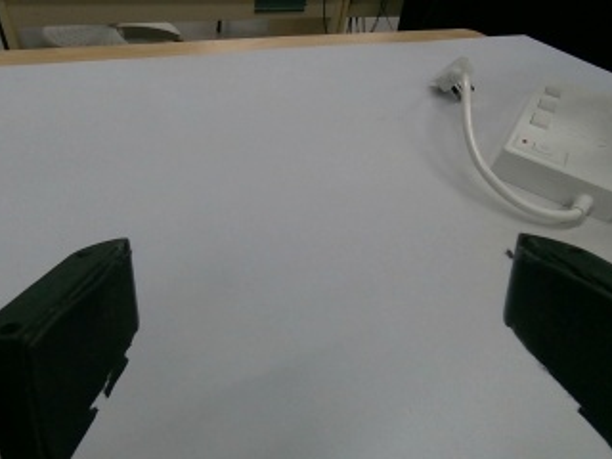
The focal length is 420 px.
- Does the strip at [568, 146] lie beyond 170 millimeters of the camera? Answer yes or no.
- yes
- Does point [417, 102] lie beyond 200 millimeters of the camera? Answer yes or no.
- yes
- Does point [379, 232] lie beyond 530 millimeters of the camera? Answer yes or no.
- no
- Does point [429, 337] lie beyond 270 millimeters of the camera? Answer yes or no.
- no
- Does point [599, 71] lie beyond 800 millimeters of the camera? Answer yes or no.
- no
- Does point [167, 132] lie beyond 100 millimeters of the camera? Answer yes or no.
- yes
